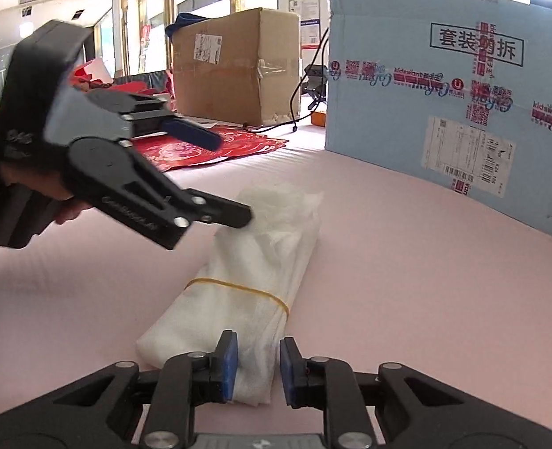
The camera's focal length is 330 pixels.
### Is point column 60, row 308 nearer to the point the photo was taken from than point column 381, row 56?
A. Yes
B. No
A

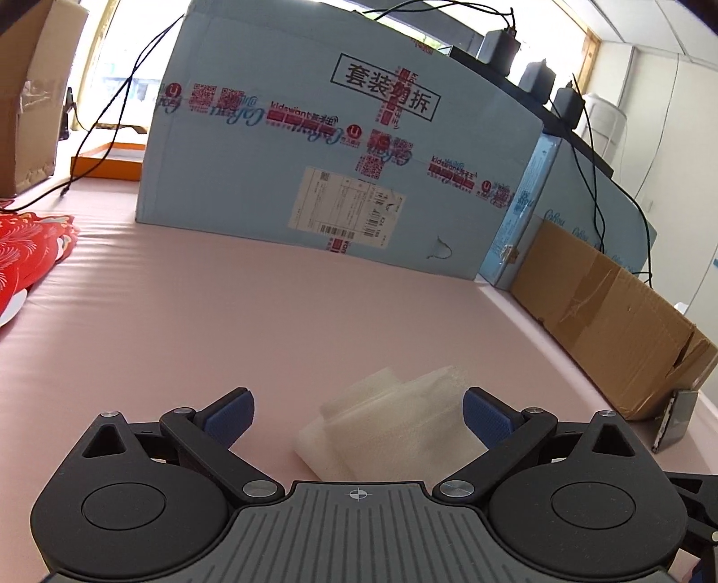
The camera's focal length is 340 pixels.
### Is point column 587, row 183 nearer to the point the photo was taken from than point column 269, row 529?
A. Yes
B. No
B

